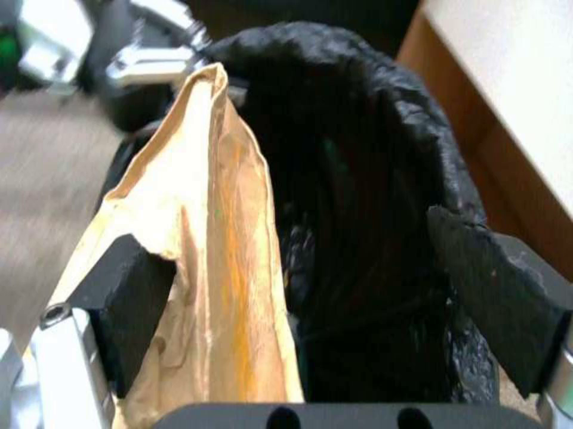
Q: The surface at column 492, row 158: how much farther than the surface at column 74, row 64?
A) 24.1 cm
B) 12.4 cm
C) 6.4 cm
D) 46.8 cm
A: D
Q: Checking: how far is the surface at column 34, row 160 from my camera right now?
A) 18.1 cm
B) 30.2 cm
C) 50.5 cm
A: C
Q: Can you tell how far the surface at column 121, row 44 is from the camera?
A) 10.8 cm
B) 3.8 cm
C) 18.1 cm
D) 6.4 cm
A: C
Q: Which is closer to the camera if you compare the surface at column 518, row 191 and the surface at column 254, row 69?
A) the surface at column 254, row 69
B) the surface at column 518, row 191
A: A
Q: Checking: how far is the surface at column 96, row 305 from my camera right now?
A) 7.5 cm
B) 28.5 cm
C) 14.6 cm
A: A
